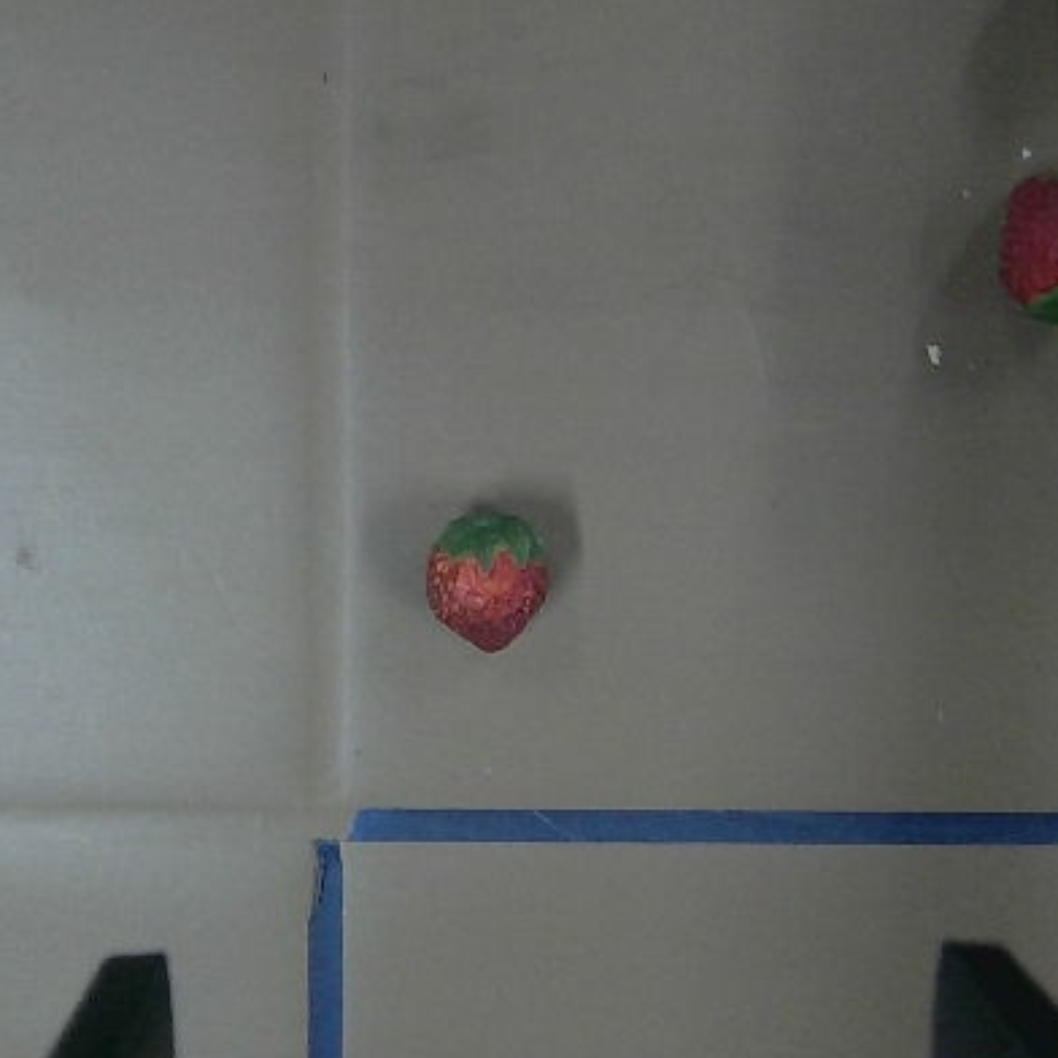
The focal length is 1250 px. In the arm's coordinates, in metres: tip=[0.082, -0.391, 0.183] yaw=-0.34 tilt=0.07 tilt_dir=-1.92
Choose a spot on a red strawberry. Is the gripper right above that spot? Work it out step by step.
Red strawberry: at (487, 578)
Spot straight below the gripper: (502, 647)
Error right in the image ≈ -0.004 m
Error up in the image ≈ 0.020 m
Image right, in the arm's axes = (cos(yaw), sin(yaw)) = (cos(-0.34), sin(-0.34)) = (0.943, -0.333)
Image up, in the arm's axes = (-sin(yaw), cos(yaw)) = (0.333, 0.943)
Move = error right · image right + error up · image up = -0.004 · (0.943, -0.333) + 0.020 · (0.333, 0.943) = (0.003, 0.020) m
New position = tip + move = (0.082, -0.391) + (0.003, 0.020) = (0.085, -0.371) m
Length of the move = √(0.003² + 0.020²) = 0.02022 m
Lined up (within 0.02 m)? 0.02022 ≥ 0.02, so no
